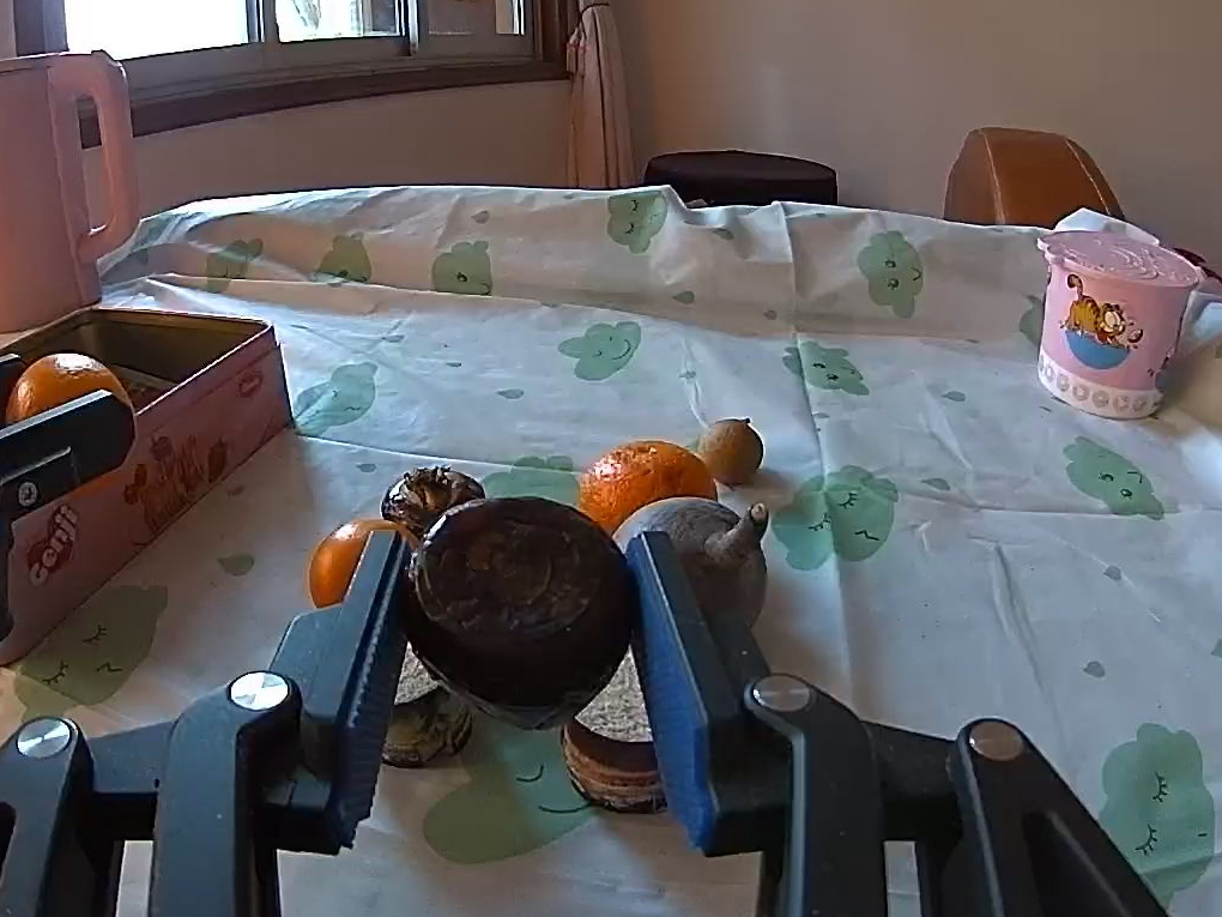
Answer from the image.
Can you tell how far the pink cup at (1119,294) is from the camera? ~28.0cm
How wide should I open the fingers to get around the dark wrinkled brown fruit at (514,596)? ~3.4cm
